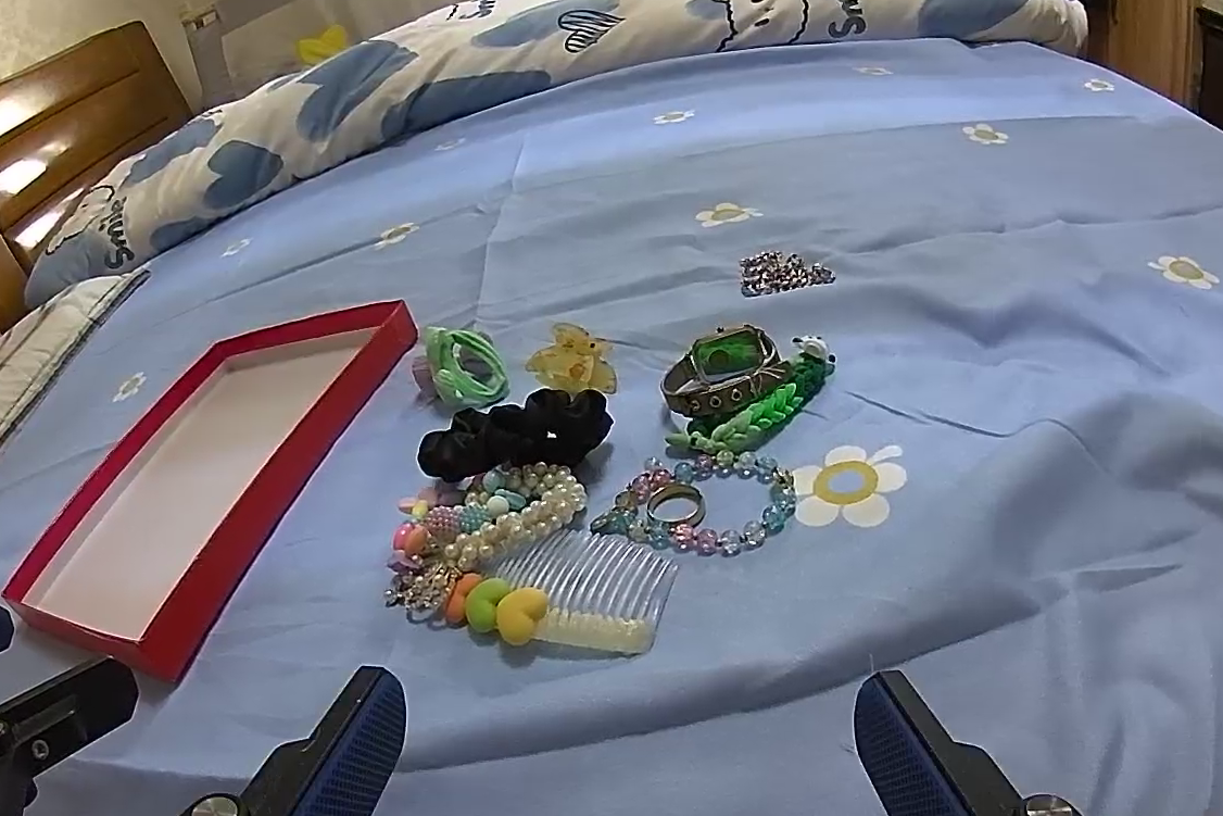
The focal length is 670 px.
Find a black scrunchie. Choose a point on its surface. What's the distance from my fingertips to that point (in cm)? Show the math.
Where the fingertips would meet: at (629, 680), depth ≈ 12.9 cm
Black scrunchie: at (558, 428), depth ≈ 27.3 cm
Forward = object depth - fingertip depth = 27.3 - 12.9 = 14.4 cm
Right of the fingertips ≈ -2.8 cm
Down from the fingertips ≈ -6.4 cm
Total distance = sqrt(forward^2 + right^2 + down^2) = sqrt(14.4^2 + (-2.8)^2 + (-6.4)^2) = 16.0 cm
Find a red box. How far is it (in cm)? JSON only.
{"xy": [149, 551], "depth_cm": 32.7}
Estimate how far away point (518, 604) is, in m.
0.222
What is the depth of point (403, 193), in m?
0.683
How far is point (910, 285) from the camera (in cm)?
33.4
